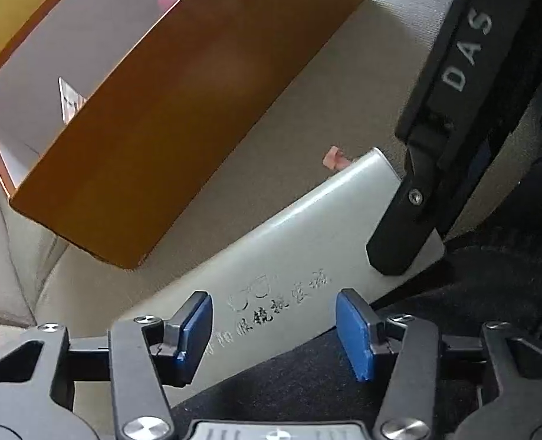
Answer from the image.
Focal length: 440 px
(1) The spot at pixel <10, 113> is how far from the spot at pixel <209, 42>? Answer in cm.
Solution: Approximately 26.1 centimetres
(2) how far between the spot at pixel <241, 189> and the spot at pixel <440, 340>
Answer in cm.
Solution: Approximately 21.8 centimetres
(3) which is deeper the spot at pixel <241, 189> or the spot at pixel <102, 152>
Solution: The spot at pixel <241, 189>
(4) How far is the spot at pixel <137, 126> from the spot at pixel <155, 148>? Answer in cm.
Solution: Approximately 2.3 centimetres
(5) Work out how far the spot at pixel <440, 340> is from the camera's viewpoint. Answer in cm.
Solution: Approximately 9.2 centimetres
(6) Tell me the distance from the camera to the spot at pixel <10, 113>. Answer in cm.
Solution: Approximately 38.8 centimetres
